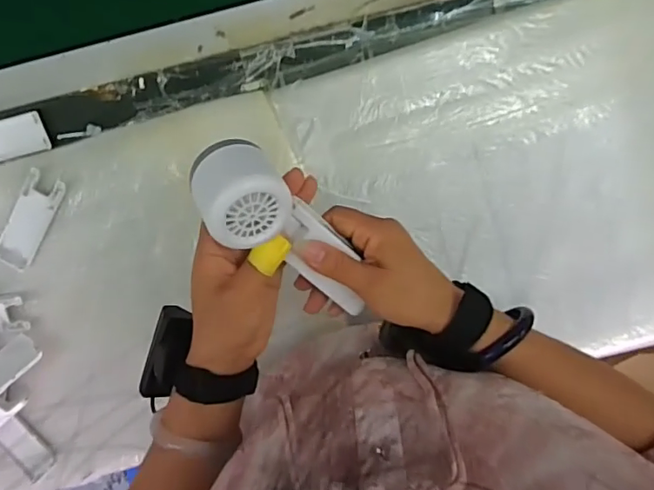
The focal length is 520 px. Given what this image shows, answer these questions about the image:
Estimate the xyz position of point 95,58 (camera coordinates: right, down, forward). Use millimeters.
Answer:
(-241, -194, 525)

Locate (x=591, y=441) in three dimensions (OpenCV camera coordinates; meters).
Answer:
(0.139, 0.104, 0.291)

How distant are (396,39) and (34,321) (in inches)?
18.93

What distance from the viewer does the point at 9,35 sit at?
674 millimetres

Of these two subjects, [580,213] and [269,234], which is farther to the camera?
[580,213]

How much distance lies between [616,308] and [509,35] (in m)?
0.308

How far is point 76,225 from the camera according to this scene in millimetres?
535

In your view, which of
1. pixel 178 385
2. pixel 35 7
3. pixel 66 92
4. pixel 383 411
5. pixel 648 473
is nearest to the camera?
pixel 648 473

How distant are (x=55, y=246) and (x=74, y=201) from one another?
0.172 ft

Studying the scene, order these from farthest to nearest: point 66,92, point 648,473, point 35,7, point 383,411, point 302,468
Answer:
point 35,7 → point 66,92 → point 383,411 → point 302,468 → point 648,473

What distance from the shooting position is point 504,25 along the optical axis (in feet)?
1.755

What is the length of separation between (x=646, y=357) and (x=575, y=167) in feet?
2.904

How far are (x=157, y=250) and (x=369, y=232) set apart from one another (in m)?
0.267

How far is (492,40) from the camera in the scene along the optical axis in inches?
21.02

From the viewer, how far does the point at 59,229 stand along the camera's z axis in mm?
533

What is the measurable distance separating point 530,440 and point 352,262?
0.502 ft

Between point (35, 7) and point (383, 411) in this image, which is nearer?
point (383, 411)

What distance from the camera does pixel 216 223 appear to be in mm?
322

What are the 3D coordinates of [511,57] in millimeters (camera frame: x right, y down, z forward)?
(183, -187, 534)

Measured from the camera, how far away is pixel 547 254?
57.9 centimetres

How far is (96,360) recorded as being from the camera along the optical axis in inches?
22.25

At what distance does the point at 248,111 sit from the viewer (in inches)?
21.03
